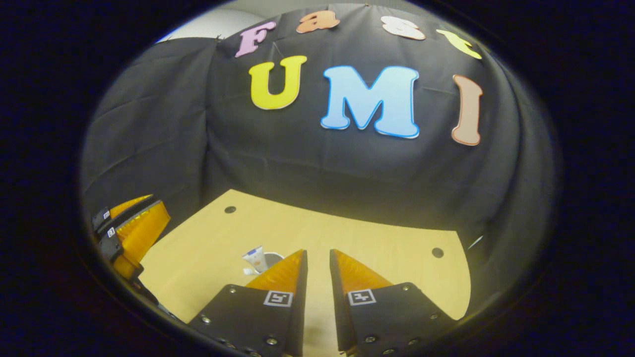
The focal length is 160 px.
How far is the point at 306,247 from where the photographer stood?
0.50 meters

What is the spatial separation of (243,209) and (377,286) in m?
0.71

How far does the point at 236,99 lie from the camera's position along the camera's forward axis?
610 millimetres

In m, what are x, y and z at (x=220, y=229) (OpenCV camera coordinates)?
(-0.394, 0.217, 0.529)

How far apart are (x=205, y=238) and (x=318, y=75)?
82.0 centimetres

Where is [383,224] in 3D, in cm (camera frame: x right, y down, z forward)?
(26.8, 19.7, 60.1)

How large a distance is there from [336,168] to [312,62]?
0.49m

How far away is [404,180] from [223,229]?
725mm

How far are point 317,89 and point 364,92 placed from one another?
170mm

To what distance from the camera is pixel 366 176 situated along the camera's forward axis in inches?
22.13

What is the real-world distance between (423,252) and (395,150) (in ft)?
1.42

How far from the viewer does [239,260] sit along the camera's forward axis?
1.370 feet

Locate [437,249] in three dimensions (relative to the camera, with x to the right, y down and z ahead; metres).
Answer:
(0.455, 0.292, 0.431)

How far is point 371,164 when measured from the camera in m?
0.54

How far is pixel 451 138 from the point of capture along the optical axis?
1.281 feet

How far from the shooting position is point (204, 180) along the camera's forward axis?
2.898ft

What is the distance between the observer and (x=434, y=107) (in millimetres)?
368

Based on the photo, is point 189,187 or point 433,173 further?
point 189,187

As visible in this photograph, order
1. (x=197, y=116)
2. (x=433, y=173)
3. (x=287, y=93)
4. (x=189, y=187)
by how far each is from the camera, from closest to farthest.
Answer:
1. (x=433, y=173)
2. (x=287, y=93)
3. (x=197, y=116)
4. (x=189, y=187)

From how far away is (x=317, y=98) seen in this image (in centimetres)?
50.3

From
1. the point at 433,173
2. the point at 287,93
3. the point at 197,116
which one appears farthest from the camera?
the point at 197,116

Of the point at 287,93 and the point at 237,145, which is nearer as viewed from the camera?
the point at 287,93

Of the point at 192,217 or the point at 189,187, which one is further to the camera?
the point at 189,187
